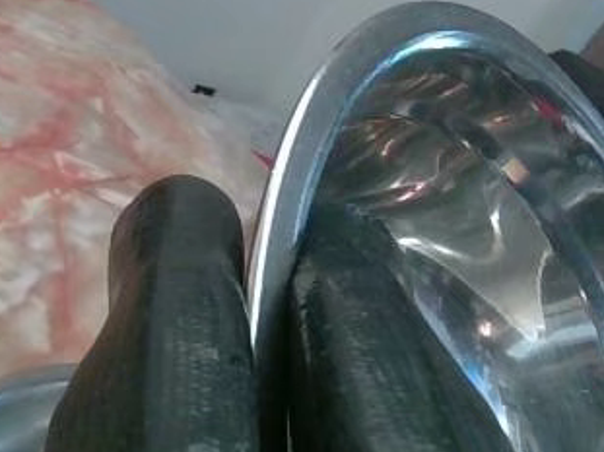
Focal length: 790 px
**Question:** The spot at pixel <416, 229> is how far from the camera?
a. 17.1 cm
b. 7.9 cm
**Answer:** a. 17.1 cm

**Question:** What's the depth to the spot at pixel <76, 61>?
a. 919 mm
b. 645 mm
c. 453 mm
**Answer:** b. 645 mm

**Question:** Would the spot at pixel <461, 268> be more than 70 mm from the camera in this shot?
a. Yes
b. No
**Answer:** a. Yes

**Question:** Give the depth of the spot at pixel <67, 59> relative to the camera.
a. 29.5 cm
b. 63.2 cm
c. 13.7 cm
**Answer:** b. 63.2 cm

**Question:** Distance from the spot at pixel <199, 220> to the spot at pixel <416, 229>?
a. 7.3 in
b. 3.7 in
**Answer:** b. 3.7 in

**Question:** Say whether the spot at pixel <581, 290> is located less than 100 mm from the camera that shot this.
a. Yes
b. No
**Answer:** b. No

